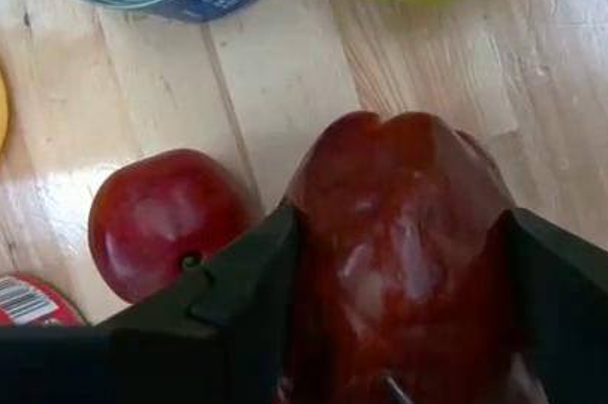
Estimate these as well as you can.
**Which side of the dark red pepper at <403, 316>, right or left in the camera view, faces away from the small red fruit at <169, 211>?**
Right

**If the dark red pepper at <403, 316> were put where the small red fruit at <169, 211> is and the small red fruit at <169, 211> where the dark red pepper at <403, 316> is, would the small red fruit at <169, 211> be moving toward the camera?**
Yes

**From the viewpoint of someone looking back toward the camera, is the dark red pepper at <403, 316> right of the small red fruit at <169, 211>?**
No

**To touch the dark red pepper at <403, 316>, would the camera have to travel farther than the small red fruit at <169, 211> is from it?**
No

